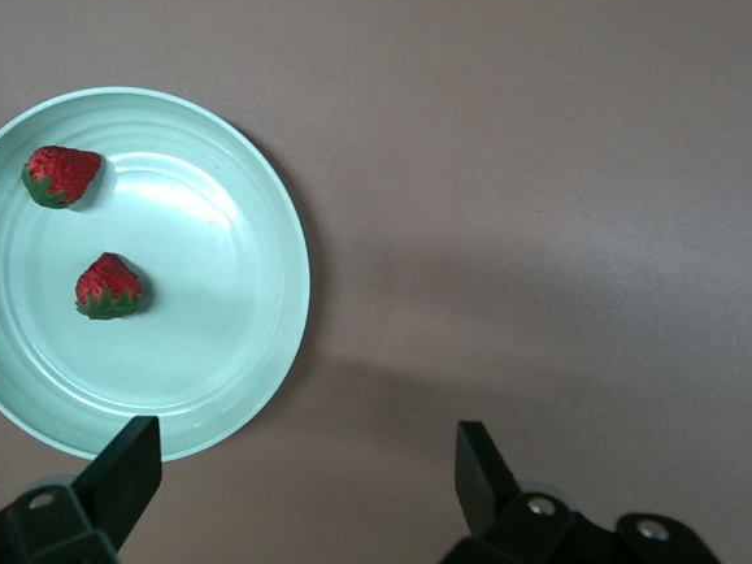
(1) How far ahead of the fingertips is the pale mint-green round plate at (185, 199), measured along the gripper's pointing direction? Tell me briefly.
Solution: Approximately 4.8 inches.
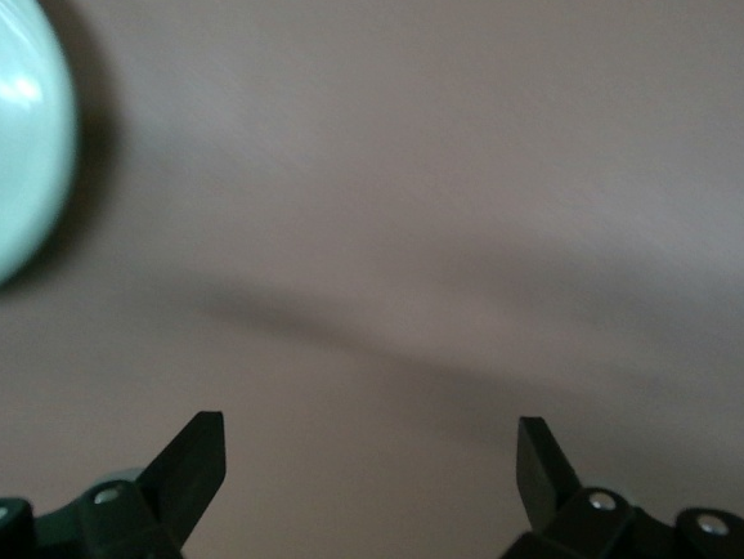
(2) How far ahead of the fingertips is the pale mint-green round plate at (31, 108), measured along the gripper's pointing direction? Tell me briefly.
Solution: Approximately 3.8 inches.
